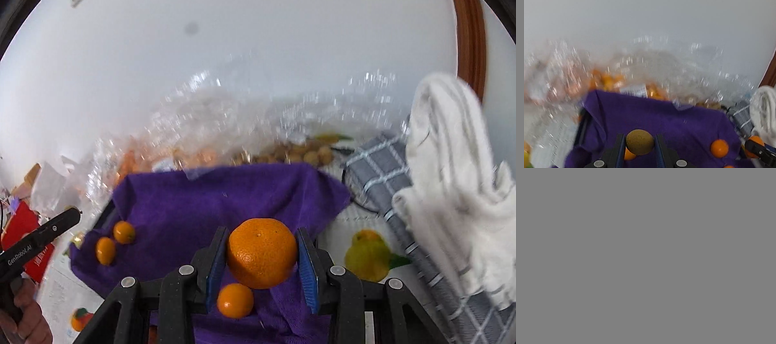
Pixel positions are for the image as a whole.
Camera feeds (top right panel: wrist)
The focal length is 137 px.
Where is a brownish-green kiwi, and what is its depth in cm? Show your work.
Position in the image: (640, 141)
Edge pixels: (639, 129), (640, 155)
Size in the image = √((640 - 639)² + (155 - 129)²) = 26 px
Physical size ≈ 2.4 cm
Distance = focal length × physical size / size in the image = 137 × 2.4 / 26 = 12.6 cm
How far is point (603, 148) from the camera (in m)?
0.200
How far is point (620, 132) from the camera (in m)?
0.234
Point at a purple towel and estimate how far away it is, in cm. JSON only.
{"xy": [664, 117], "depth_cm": 28.7}
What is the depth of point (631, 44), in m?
0.299
